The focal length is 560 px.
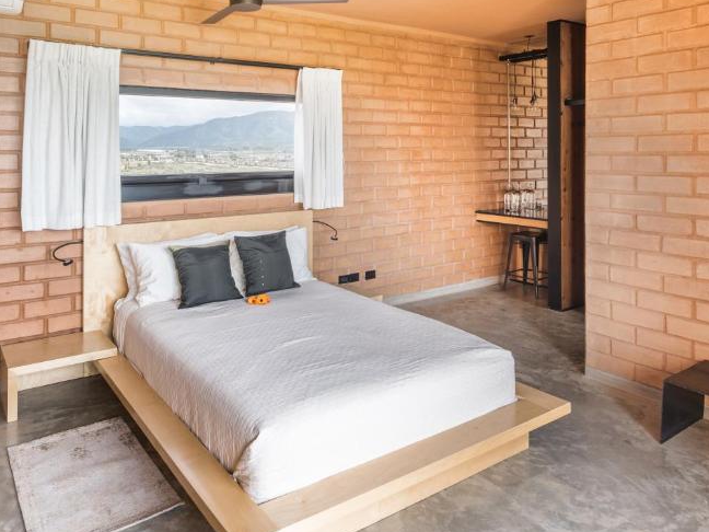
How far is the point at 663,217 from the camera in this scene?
367cm

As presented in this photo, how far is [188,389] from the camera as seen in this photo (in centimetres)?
260

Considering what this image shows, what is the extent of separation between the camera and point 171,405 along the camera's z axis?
2770 mm

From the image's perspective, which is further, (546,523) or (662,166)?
(662,166)

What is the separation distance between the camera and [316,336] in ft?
10.0

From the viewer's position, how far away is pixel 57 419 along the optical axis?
320 centimetres

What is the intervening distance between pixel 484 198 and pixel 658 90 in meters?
3.12

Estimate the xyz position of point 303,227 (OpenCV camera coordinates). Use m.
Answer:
(-0.45, -0.34, 4.79)

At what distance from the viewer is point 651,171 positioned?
368 cm

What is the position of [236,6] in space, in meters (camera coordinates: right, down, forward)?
(-0.71, -1.56, 3.29)

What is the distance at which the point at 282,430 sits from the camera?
212cm

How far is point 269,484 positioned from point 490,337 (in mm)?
3210

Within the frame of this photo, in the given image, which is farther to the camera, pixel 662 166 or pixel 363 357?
pixel 662 166

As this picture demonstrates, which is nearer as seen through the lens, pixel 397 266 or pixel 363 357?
pixel 363 357

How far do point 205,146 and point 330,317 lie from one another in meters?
1.87

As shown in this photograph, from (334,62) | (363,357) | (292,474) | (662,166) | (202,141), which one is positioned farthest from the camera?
(334,62)

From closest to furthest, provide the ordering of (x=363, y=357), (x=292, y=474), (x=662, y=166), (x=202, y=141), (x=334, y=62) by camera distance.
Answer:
1. (x=292, y=474)
2. (x=363, y=357)
3. (x=662, y=166)
4. (x=202, y=141)
5. (x=334, y=62)

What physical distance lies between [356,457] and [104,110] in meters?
2.88

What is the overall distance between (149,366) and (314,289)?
4.69ft

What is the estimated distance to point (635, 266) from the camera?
3839mm

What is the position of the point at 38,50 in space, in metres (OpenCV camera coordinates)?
(-2.03, -1.38, 3.38)

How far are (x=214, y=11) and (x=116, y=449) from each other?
3.27 meters

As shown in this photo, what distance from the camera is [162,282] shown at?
3706 mm
